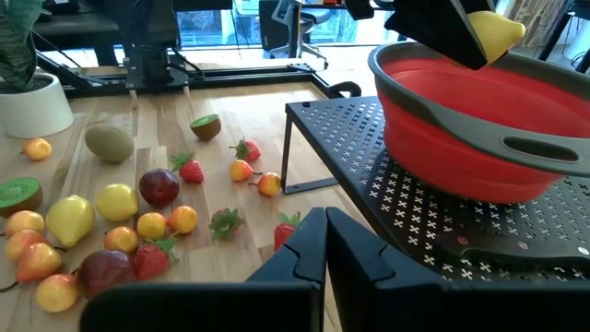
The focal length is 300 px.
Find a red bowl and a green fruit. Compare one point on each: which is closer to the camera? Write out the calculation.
Red bowl: at (499, 96), depth: about 30.5 cm
Green fruit: at (109, 141), depth: about 43.2 cm
Compare the depths: 30.5 < 43.2
Closer to the camera: red bowl
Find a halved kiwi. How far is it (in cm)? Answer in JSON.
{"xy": [21, 193], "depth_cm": 34.1}
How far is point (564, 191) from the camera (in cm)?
26.0
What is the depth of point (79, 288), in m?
0.269
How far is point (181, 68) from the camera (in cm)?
68.9
